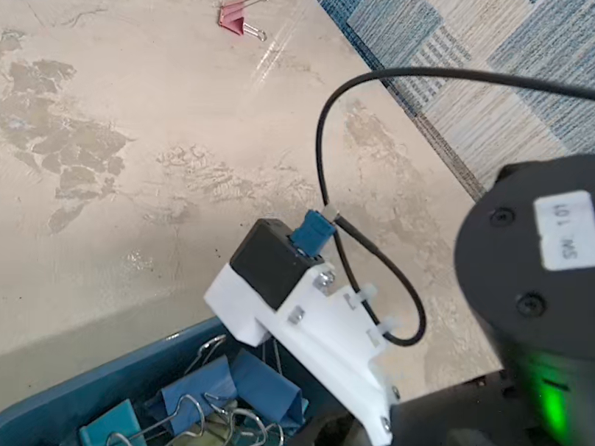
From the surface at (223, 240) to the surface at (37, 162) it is 158 mm.
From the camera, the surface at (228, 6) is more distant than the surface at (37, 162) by 266 mm.
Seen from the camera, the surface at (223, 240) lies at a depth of 411 mm.
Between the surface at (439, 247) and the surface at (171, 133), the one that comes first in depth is the surface at (171, 133).
